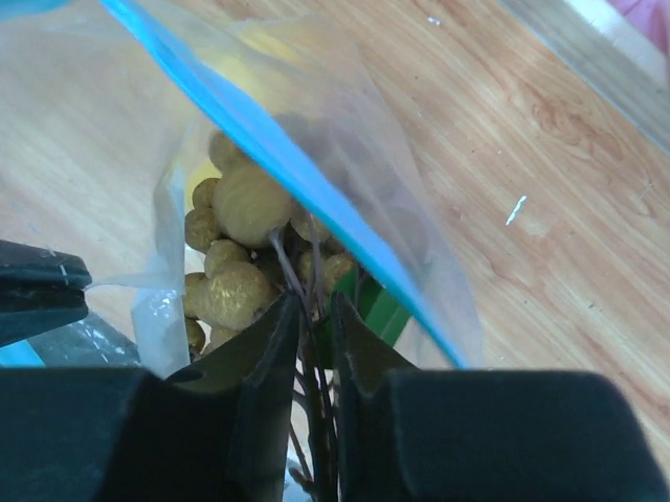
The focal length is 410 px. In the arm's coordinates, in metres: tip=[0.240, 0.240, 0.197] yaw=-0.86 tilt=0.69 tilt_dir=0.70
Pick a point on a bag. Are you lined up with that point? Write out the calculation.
Bag: at (108, 128)
Going straight down, the gripper lands at: (315, 292)
Gap right in the picture ≈ -0.164 m
Gap up in the picture ≈ 0.082 m
Picture right, in the arm's axes = (cos(yaw), sin(yaw)) = (cos(-0.86), sin(-0.86)) = (0.652, -0.758)
Picture up, in the arm's axes = (-sin(yaw), cos(yaw)) = (0.758, 0.652)
Move = gap right * picture right + gap up * picture up = -0.164 * (0.652, -0.758) + 0.082 * (0.758, 0.652) = (-0.045, 0.178) m
Goal = tip + move = (0.240, 0.240) + (-0.045, 0.178) = (0.195, 0.418) m
Distance to move = sqrt((-0.045)^2 + 0.178^2) = 0.184 m
Lined up (within 0.02 m)? 0.184 >= 0.02, so no
